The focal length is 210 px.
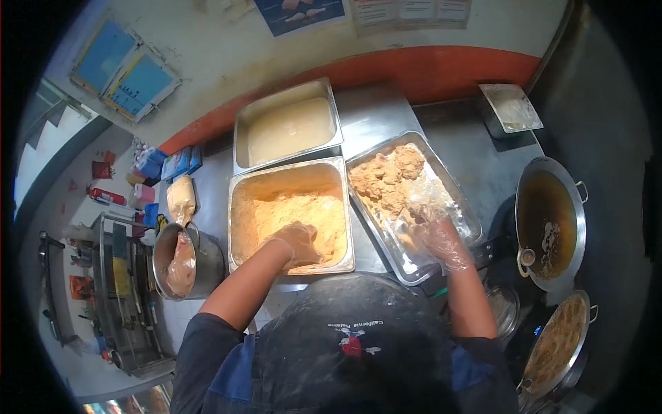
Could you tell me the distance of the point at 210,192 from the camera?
73.7 cm

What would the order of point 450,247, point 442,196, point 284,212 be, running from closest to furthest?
point 450,247 < point 442,196 < point 284,212

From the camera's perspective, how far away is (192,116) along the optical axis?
601mm

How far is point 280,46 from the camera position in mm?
474

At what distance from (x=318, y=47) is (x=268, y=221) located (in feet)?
1.881

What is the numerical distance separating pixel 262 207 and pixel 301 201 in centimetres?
13.1

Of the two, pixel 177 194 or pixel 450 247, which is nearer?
pixel 450 247

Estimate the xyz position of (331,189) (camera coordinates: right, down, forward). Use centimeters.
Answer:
(-1.8, -5.6, 61.9)

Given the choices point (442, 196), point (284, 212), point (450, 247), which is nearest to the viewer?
point (450, 247)

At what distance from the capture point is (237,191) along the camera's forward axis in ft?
1.753

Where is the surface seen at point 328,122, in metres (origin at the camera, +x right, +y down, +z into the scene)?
(-0.028, -0.252, 0.590)

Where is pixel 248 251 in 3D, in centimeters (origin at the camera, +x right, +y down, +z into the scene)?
(-24.9, 12.1, 54.6)

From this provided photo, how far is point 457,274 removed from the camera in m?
0.351

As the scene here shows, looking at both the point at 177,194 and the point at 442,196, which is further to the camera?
the point at 177,194

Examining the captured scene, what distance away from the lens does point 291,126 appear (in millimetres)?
604

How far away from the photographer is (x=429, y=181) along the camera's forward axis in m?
0.584

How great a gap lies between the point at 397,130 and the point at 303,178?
34.2 cm

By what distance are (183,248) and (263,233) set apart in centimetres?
27.1

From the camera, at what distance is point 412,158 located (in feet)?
1.873

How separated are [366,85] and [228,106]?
50.4cm

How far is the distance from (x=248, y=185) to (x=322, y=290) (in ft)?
1.158

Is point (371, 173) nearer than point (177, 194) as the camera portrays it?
Yes

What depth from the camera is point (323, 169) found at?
0.540 metres
